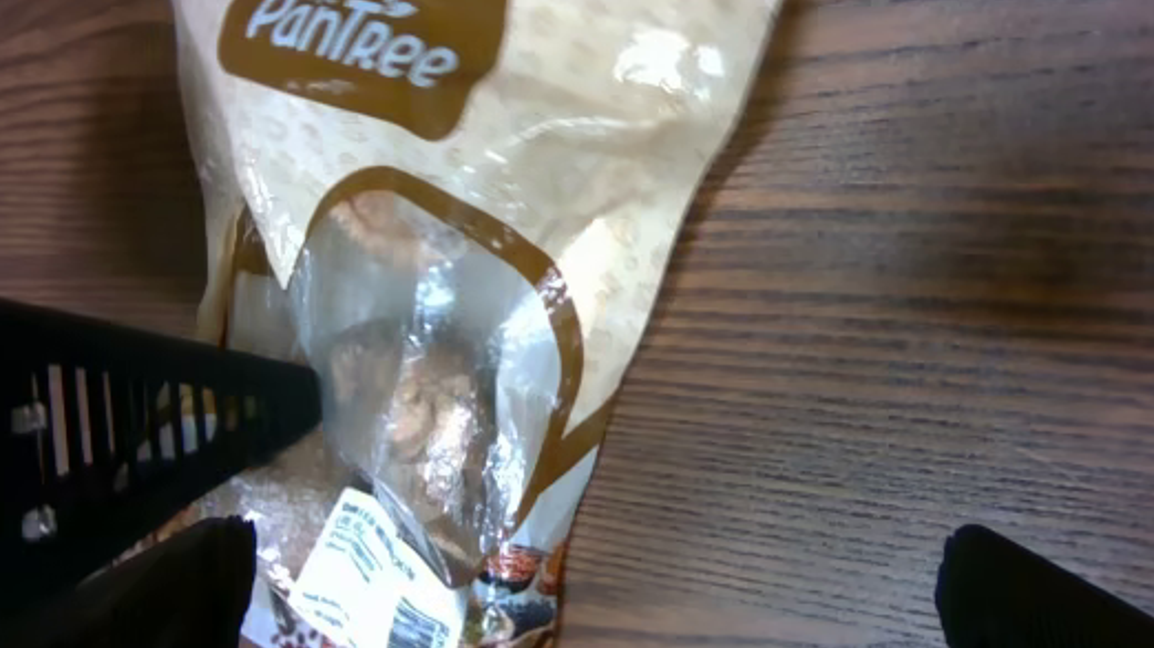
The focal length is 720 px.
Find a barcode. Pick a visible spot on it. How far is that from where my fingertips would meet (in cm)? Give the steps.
Where the fingertips would meet: pixel (597, 559), depth ≈ 9.5 cm
Barcode: pixel (416, 631), depth ≈ 17.8 cm
Ahead = object depth - fingertip depth = 17.8 - 9.5 = 8.3 cm
Right of the fingertips ≈ -4.5 cm
Down from the fingertips ≈ 4.9 cm
Distance = √(ahead² + right² + down²) = √(8.3² + (-4.5)² + 4.9²) = 10.6 cm
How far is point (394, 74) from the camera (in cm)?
14.0
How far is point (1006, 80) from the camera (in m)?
0.12
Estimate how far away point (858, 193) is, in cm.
13.4
